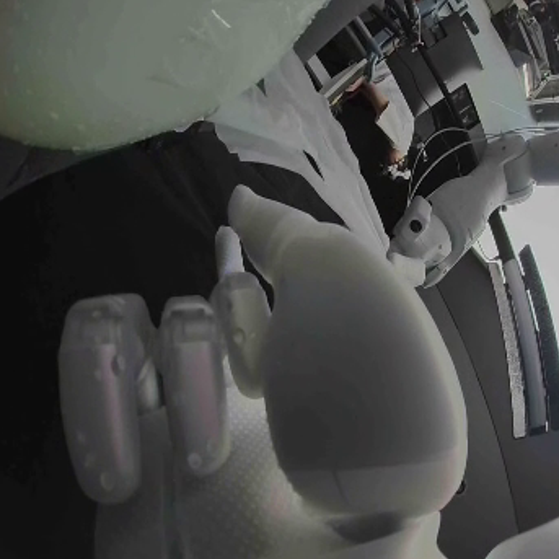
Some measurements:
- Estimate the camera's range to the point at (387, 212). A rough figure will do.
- 263 cm
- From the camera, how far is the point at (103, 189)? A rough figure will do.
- 47 cm
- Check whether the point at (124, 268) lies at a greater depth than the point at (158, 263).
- No
